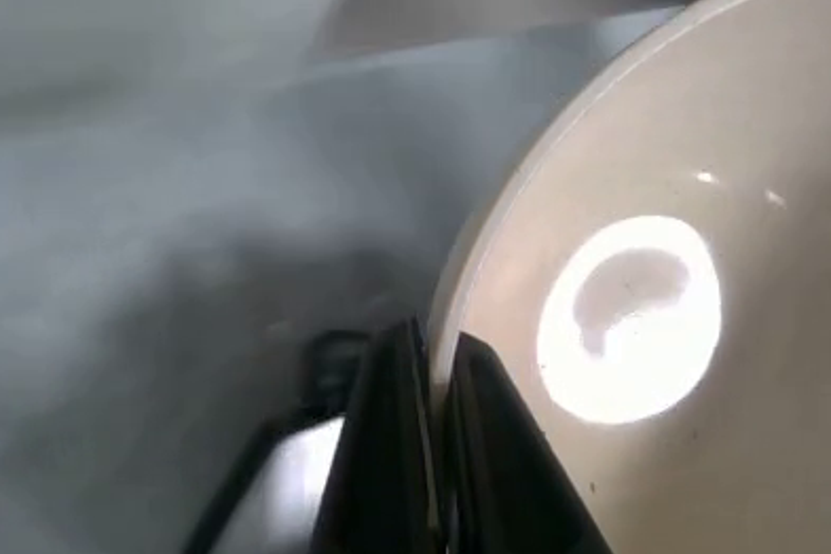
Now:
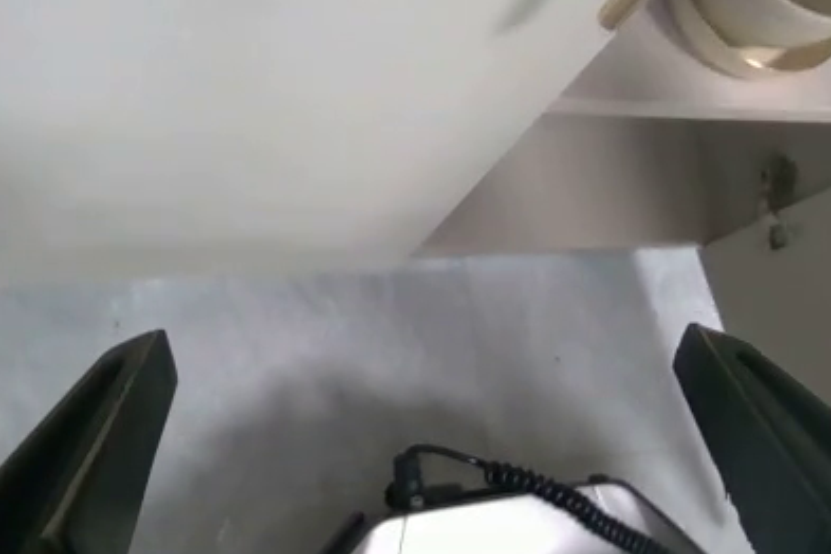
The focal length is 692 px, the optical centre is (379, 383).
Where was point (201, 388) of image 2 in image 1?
[75, 271]
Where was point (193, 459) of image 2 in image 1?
[85, 357]
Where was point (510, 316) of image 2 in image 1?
[444, 120]
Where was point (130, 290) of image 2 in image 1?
out of view
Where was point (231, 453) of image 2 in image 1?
[129, 343]
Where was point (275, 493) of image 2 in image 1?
[191, 379]
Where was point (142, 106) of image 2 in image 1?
out of view
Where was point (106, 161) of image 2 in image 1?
out of view
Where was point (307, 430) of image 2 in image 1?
[215, 301]
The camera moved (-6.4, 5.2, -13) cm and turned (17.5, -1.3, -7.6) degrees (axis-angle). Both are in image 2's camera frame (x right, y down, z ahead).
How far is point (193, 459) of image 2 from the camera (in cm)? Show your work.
Same point in image 1: (85, 357)
Lens distortion: small
With the camera's turn undone = (85, 357) rotated by (-17.5, 1.3, 7.6) degrees = (88, 532)
Disparity in x = 88 - 193 = -105 px
Pixels from centre = 88 - 379 = -291 px
Depth = (focal length · move right - pixels from centre · move ahead) / disparity = (692 · (-6.4) - (-291) · (-13)) / (-105) = (-4428.8 - 3783) / (-105) = -8211.8 / (-105) = 78.2 cm
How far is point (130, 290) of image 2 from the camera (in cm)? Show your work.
Same point in image 1: out of view, so can't triangulate
Estimated depth ≈ 77.5 cm
